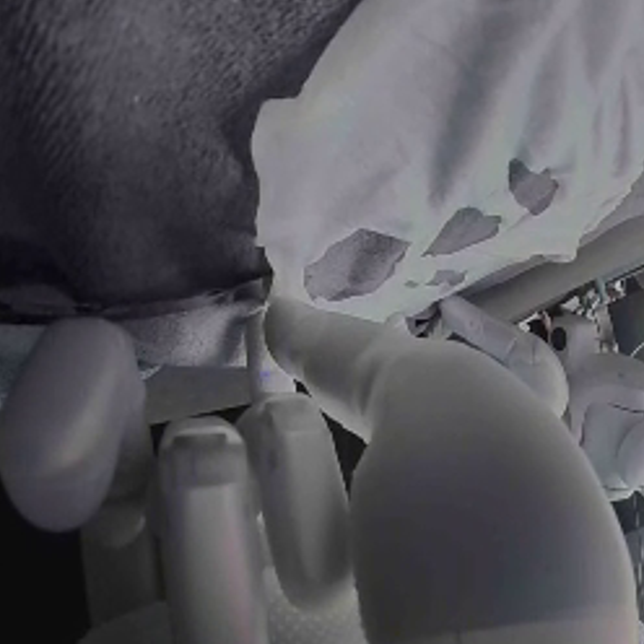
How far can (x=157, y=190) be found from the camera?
6.5cm

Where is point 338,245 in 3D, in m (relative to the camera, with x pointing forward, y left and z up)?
(0.120, -0.006, 0.021)

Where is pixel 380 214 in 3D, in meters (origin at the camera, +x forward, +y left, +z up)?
(0.103, -0.017, 0.026)

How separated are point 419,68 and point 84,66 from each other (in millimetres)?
56

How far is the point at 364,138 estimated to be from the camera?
7.5cm

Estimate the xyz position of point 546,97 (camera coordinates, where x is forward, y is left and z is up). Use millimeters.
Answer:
(72, -55, 48)

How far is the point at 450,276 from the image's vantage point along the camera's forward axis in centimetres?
20.4

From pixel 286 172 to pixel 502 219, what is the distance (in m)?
0.11

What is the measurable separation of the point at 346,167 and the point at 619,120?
100 millimetres

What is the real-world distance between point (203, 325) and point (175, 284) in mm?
27

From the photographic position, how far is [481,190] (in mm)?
109

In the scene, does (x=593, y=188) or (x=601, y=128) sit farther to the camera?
(x=593, y=188)

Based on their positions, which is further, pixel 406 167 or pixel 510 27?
pixel 406 167

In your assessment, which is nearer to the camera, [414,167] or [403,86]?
[403,86]

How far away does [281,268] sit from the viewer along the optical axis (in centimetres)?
11.4

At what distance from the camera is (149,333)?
106mm

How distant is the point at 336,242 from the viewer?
0.11 m

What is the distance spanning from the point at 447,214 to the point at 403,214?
0.02m

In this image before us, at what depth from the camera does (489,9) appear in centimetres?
5.0

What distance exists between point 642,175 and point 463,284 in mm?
135

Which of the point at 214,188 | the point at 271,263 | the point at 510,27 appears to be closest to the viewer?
the point at 510,27

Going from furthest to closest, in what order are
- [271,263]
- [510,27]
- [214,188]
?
[271,263] → [214,188] → [510,27]

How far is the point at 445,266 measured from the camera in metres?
0.18
